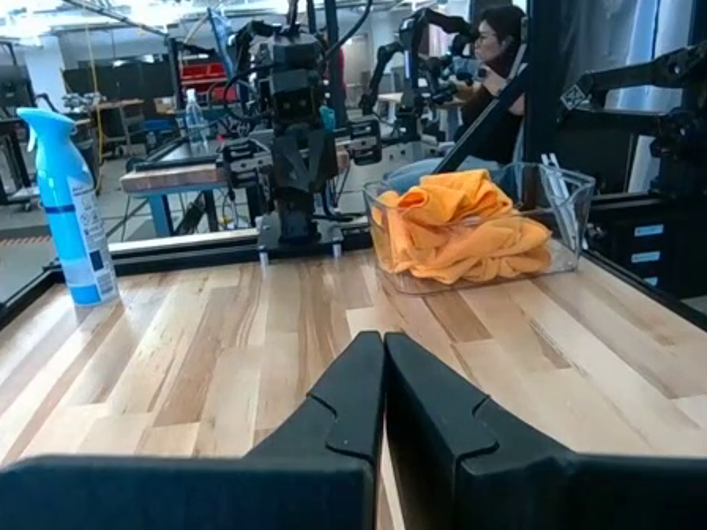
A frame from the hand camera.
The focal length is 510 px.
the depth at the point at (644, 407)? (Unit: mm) 375 millimetres from the camera.
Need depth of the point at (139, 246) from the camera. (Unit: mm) Somewhere near 810 millimetres.
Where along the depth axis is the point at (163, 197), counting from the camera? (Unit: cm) Close to 178.3 centimetres.
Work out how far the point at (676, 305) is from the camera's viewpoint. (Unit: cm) 51.0 centimetres.
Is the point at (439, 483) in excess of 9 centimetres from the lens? No
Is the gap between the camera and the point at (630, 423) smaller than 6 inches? No
